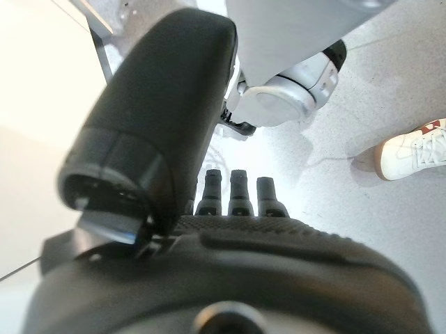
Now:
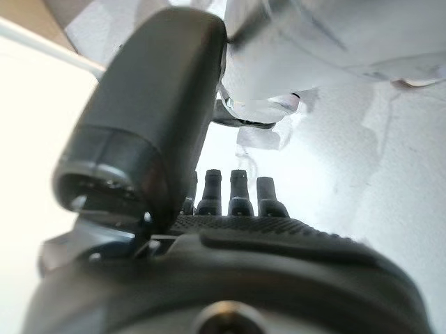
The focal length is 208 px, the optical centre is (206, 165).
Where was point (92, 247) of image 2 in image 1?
moved
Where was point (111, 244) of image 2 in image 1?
moved
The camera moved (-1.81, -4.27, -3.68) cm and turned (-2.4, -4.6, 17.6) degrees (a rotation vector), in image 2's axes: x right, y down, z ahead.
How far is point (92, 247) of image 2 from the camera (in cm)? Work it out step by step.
Same point in image 1: it moved, so can't triangulate
Depth by eye ≈ 5.6 cm
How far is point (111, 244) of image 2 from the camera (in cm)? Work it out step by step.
Same point in image 1: it moved, so can't triangulate
Depth by eye ≈ 5.6 cm
